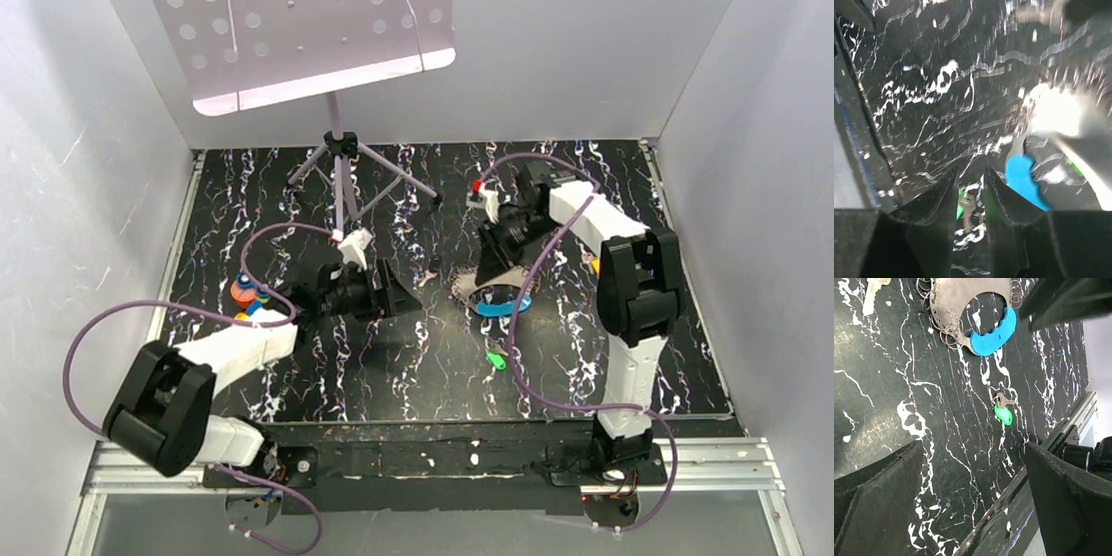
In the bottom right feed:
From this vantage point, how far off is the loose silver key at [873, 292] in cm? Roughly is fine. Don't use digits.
Twenty centimetres
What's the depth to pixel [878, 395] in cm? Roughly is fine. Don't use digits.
Twenty centimetres
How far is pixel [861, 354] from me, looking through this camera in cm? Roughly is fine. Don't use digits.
Nineteen centimetres
